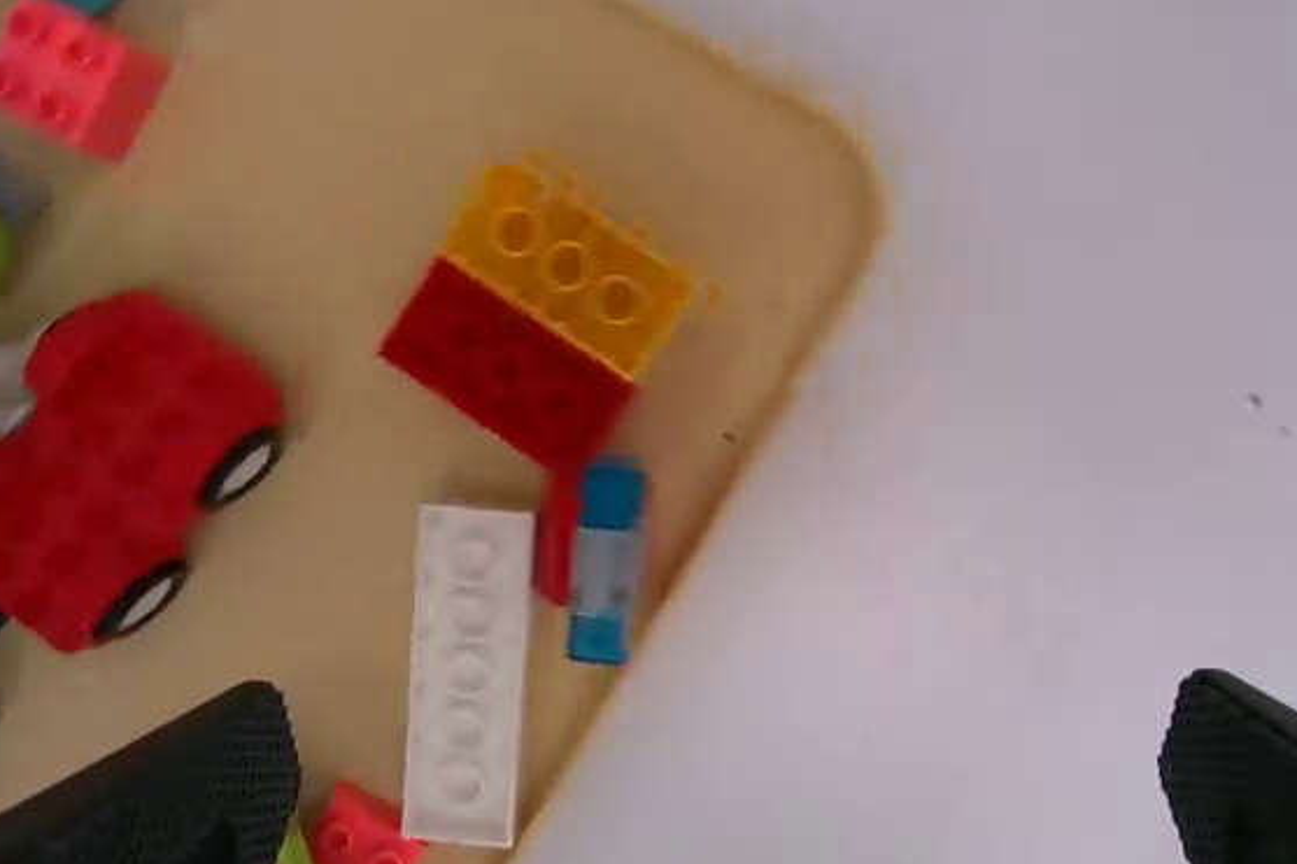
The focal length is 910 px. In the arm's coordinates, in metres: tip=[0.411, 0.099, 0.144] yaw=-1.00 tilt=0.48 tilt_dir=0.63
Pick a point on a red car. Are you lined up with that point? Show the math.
Red car: pixel (129, 459)
Where the gripper would land: (748, 530)
Error right in the image ~ -0.170 m
Error up in the image ~ 0.021 m
Image right, in the arm's axes = (cos(yaw), sin(yaw)) = (cos(-1.00), sin(-1.00)) = (0.540, -0.841)
Image up, in the arm's axes = (-sin(yaw), cos(yaw)) = (0.841, 0.540)
Move = error right * image right + error up * image up = -0.170 * (0.540, -0.841) + 0.021 * (0.841, 0.540) = (-0.074, 0.154) m
Target = tip + move = (0.411, 0.099) + (-0.074, 0.154) = (0.337, 0.253) m
Distance to move = sqrt((-0.074)**2 + 0.154**2) = 0.171 m
Lined up (within 0.02 m)? 0.171 >= 0.02, so no
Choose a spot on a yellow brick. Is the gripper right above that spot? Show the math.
Yellow brick: pixel (573, 266)
Where the gripper would land: (748, 530)
Error right in the image ~ -0.046 m
Error up in the image ~ 0.073 m
Image right, in the arm's axes = (cos(yaw), sin(yaw)) = (cos(-1.00), sin(-1.00)) = (0.540, -0.841)
Image up, in the arm's axes = (-sin(yaw), cos(yaw)) = (0.841, 0.540)
Move = error right * image right + error up * image up = -0.046 * (0.540, -0.841) + 0.073 * (0.841, 0.540) = (0.037, 0.078) m
Target = tip + move = (0.411, 0.099) + (0.037, 0.078) = (0.448, 0.177) m
Distance to move = sqrt(0.037**2 + 0.078**2) = 0.086 m
Lined up (within 0.02 m)? 0.086 >= 0.02, so no
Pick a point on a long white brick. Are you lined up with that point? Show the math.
Long white brick: pixel (469, 674)
Where the gripper would land: (748, 530)
Error right in the image ~ -0.079 m
Error up in the image ~ -0.040 m
Image right, in the arm's axes = (cos(yaw), sin(yaw)) = (cos(-1.00), sin(-1.00)) = (0.540, -0.841)
Image up, in the arm's axes = (-sin(yaw), cos(yaw)) = (0.841, 0.540)
Move = error right * image right + error up * image up = -0.079 * (0.540, -0.841) + (-0.040) * (0.841, 0.540) = (-0.076, 0.045) m
Target = tip + move = (0.411, 0.099) + (-0.076, 0.045) = (0.335, 0.144) m
Distance to move = sqrt((-0.076)**2 + 0.045**2) = 0.088 m
Lined up (within 0.02 m)? 0.088 >= 0.02, so no
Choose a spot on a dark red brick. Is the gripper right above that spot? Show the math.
Dark red brick: pixel (508, 362)
Where the gripper would land: (748, 530)
Error right in the image ~ -0.063 m
Error up in the image ~ 0.048 m
Image right, in the arm's axes = (cos(yaw), sin(yaw)) = (cos(-1.00), sin(-1.00)) = (0.540, -0.841)
Image up, in the arm's axes = (-sin(yaw), cos(yaw)) = (0.841, 0.540)
Move = error right * image right + error up * image up = -0.063 * (0.540, -0.841) + 0.048 * (0.841, 0.540) = (0.006, 0.079) m
Target = tip + move = (0.411, 0.099) + (0.006, 0.079) = (0.417, 0.178) m
Distance to move = sqrt(0.006**2 + 0.079**2) = 0.079 m
Lined up (within 0.02 m)? 0.079 >= 0.02, so no
